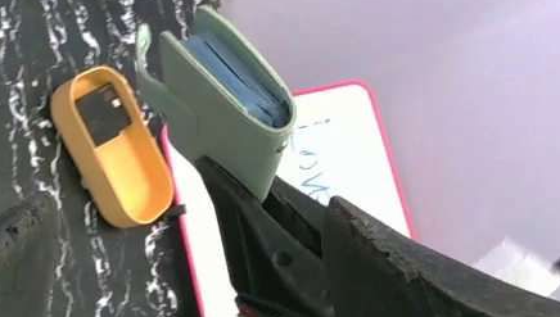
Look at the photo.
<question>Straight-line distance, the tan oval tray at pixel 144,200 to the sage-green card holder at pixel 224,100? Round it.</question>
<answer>46 cm</answer>
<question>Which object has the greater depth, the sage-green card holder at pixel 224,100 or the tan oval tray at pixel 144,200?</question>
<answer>the tan oval tray</answer>
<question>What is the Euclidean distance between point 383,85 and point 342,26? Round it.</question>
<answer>13 cm</answer>
